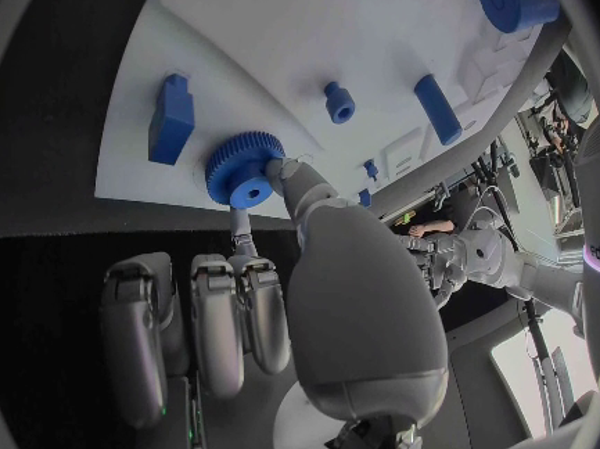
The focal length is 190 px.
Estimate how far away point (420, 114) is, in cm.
14.7
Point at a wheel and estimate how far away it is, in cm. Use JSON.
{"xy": [245, 166], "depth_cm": 11.9}
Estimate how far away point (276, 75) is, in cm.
6.6
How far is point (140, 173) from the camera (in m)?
0.092
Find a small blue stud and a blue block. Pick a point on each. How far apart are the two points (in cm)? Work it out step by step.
Small blue stud: at (340, 103), depth ≈ 7.5 cm
Blue block: at (172, 119), depth ≈ 5.2 cm
Gap across the image ≈ 6.5 cm
Depth gap = 7.5 − 5.2 = 2.3 cm
Straight-line distance = √(gap across the image² + depth gap²) = √(6.5² + 2.3²) = 6.9 cm
